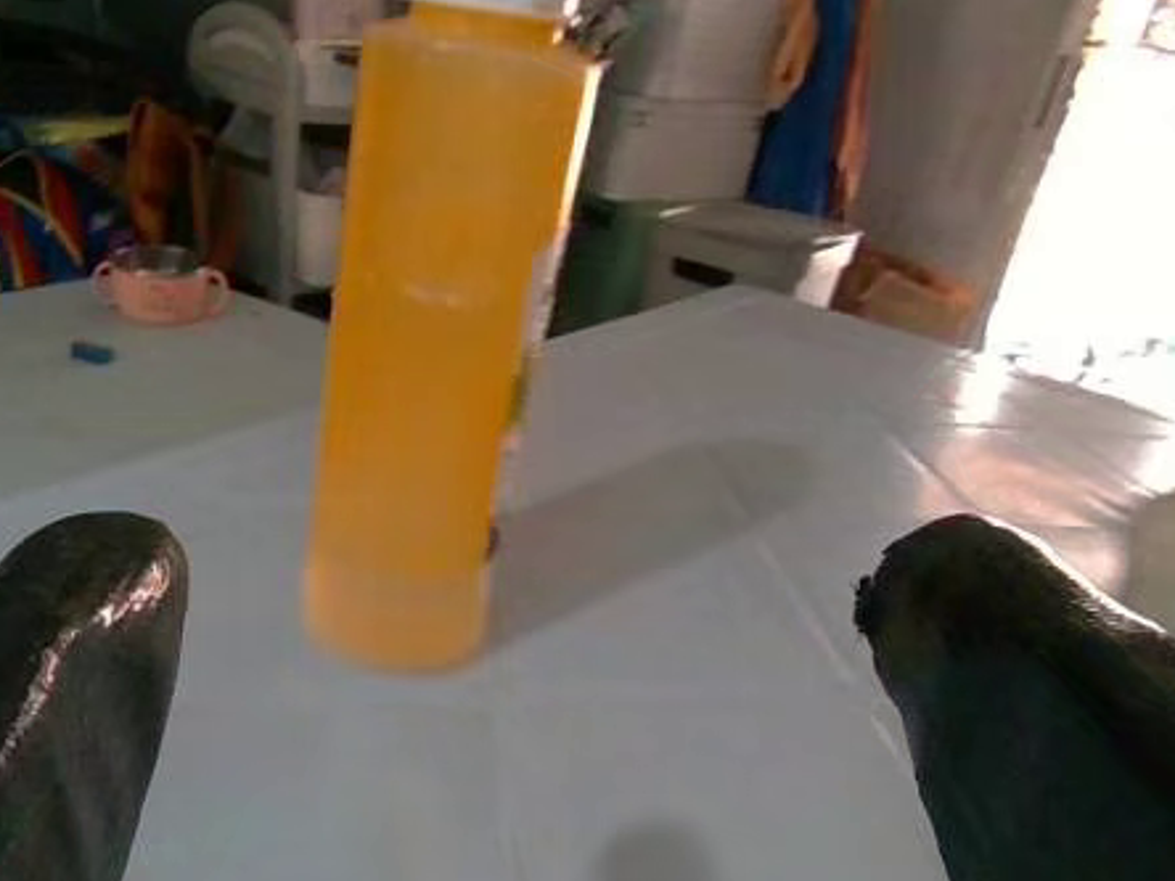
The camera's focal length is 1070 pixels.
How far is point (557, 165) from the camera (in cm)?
23.7
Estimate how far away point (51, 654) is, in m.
0.074
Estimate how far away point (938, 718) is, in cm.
9.0
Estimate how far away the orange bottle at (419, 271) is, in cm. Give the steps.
Real span ≈ 5.1 cm
Edge pixels: (338, 254), (550, 299)
Span in the image = √((550 - 338)² + (299 - 254)²) = 217 px
Depth = focal length · real span / span in the image = 1070 · 5.1 / 217 = 25.1 cm
